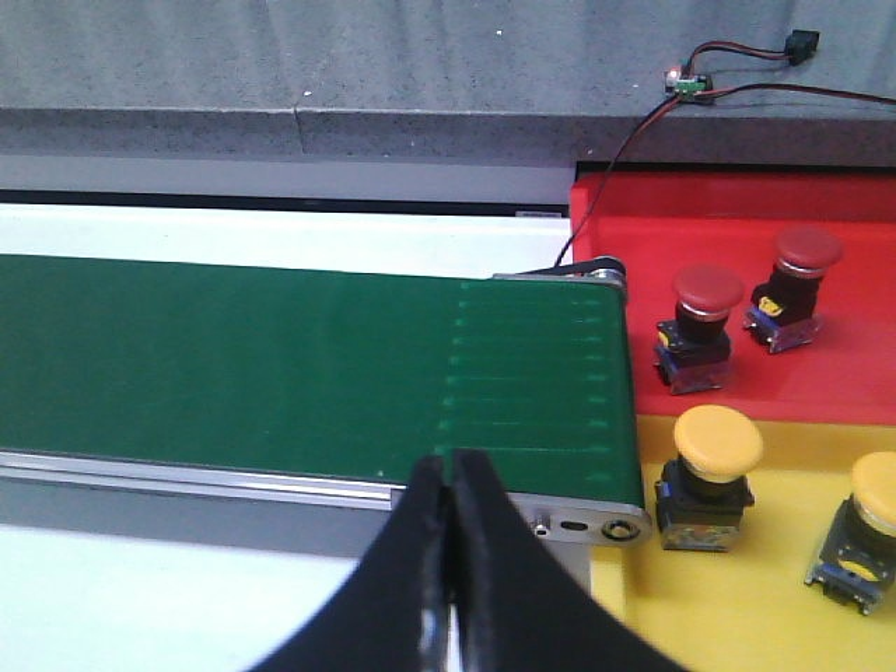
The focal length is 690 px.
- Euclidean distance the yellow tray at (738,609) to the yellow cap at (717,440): 9 cm
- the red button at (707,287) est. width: 4 cm
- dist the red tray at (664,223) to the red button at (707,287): 20 cm
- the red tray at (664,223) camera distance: 57 cm
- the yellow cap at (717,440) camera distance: 31 cm
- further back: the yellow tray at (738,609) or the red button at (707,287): The red button
